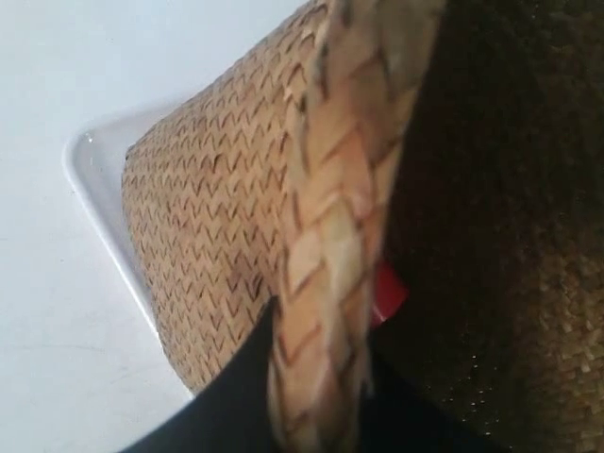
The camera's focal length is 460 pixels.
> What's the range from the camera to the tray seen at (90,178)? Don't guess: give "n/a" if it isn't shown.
That's 31.1 centimeters.
